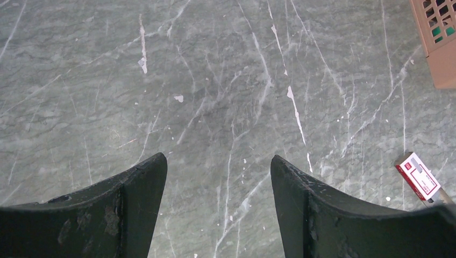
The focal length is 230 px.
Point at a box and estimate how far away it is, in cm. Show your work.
Pixel: (419, 176)
Endpoints: (403, 157), (432, 195)
Span in pixels = √((432 - 403)² + (195 - 157)²) = 48 px
Real span ≈ 7.3 cm
Distance = focal length × real span / span in pixels = 230 × 7.3 / 48 = 35.0 cm
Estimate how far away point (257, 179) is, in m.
0.342
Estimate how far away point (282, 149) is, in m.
0.358
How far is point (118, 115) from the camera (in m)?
0.333
